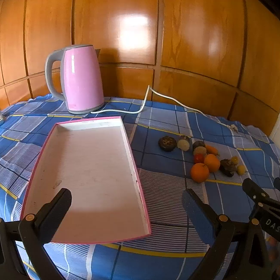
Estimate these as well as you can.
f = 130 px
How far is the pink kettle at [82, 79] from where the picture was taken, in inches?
Approximately 14.0 inches

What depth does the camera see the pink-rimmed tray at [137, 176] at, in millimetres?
Approximately 197 millimetres

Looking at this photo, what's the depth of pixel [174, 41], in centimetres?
Approximately 39.6 centimetres

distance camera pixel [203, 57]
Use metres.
Approximately 0.412 metres

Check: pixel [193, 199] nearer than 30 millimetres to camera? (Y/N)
N

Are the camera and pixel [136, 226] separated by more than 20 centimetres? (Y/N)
N

